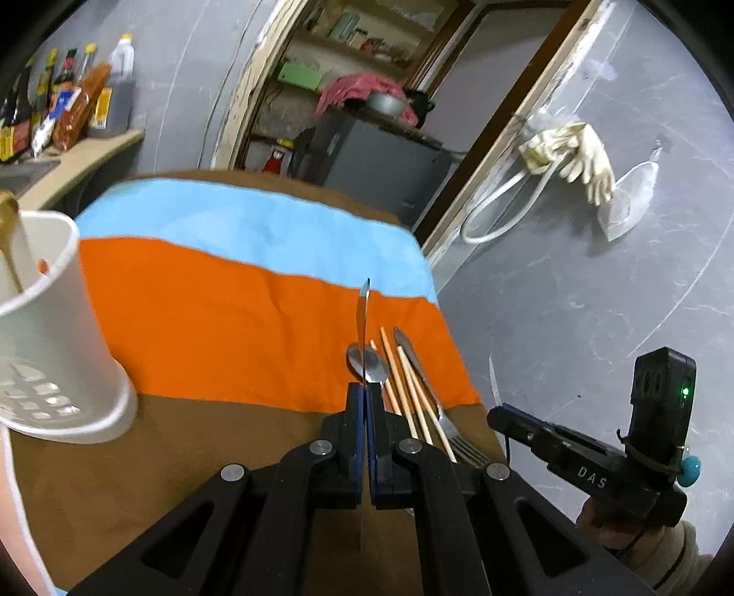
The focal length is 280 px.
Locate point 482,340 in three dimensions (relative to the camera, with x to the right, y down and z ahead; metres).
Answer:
(0.384, 0.070, 0.853)

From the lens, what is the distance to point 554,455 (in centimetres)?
12.8

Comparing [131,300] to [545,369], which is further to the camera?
[545,369]

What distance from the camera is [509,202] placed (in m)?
0.781

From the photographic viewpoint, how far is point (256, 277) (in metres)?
0.266

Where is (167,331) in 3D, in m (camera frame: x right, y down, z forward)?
(-0.153, 0.010, 0.184)

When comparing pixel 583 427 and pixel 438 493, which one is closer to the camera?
pixel 438 493

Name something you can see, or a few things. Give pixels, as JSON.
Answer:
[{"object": "flat steel knife", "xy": [364, 321]}]

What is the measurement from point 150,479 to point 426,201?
1346 mm

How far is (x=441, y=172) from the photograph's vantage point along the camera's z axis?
43.57 inches

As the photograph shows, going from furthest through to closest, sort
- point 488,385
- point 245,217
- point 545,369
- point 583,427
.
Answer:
point 488,385 > point 545,369 > point 583,427 > point 245,217

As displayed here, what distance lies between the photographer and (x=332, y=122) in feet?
3.393

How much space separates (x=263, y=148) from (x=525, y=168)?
5.365ft

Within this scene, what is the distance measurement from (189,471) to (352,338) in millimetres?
192

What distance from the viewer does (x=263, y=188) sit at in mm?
362

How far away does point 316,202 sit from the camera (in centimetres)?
39.4

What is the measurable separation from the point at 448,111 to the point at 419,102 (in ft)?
0.809

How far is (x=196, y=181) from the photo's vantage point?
30.9cm
